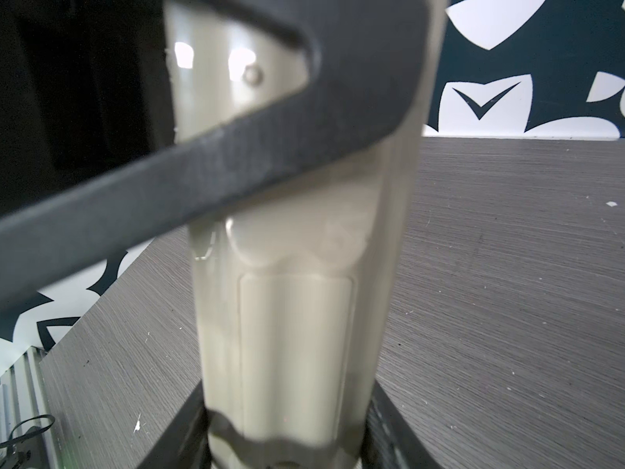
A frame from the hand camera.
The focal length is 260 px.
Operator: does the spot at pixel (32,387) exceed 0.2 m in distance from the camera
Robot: Yes
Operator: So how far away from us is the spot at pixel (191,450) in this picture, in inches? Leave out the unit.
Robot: 2.6
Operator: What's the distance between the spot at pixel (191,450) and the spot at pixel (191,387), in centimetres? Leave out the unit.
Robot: 33.7
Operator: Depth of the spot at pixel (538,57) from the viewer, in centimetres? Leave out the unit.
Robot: 38.8
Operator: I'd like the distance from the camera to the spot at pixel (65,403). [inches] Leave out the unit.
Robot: 15.3
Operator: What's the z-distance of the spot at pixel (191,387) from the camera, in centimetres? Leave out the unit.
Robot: 34.0
